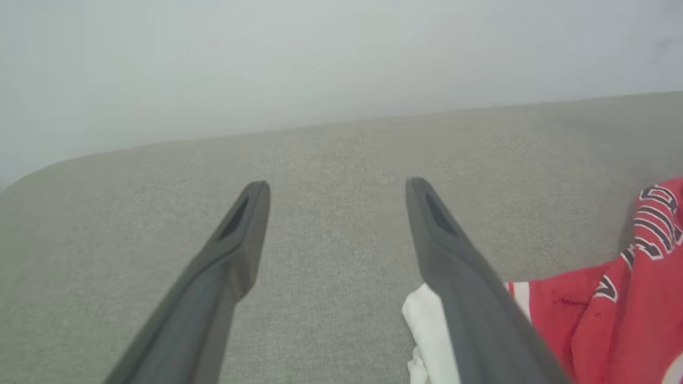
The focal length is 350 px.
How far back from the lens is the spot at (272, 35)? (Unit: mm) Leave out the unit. 552
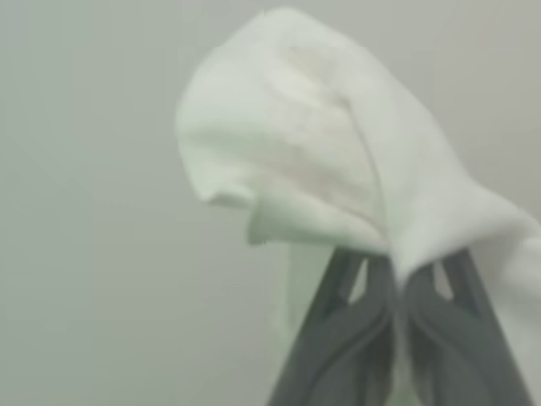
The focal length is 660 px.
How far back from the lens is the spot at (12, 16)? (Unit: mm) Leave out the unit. 365
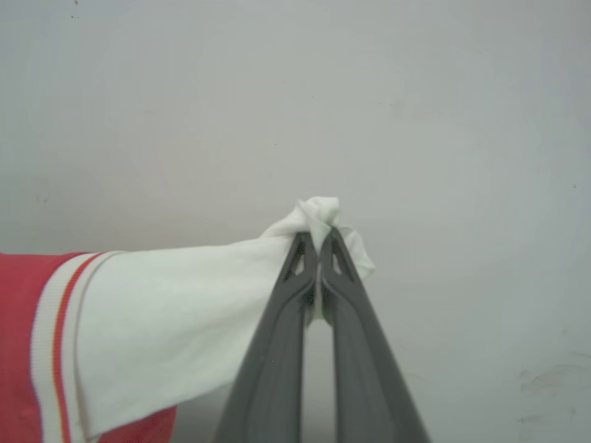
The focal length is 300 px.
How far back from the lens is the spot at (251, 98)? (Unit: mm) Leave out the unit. 329
